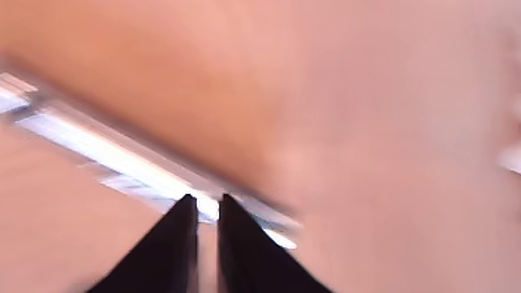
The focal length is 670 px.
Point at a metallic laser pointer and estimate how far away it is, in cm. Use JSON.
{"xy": [125, 162], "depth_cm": 22.1}
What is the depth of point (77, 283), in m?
0.217
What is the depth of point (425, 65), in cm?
26.7
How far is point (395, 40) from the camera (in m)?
0.264
